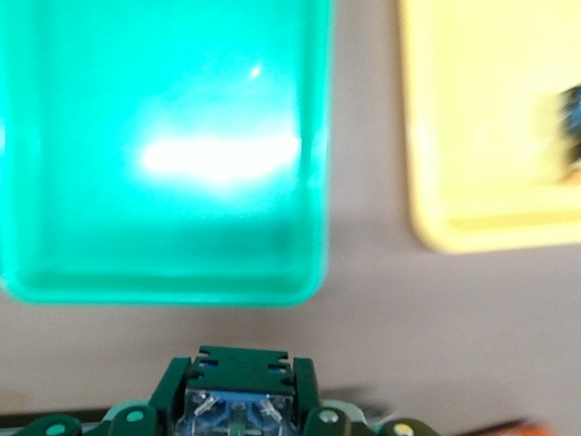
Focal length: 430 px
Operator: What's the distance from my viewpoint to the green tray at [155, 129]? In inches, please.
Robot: 13.3 in.
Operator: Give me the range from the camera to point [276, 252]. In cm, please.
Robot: 35.2 cm.
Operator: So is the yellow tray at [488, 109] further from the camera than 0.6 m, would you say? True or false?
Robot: False.
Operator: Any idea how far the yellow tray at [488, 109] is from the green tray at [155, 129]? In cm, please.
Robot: 27.3 cm.
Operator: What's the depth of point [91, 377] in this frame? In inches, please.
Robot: 13.7 in.
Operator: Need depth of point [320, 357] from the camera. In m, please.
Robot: 0.363 m.
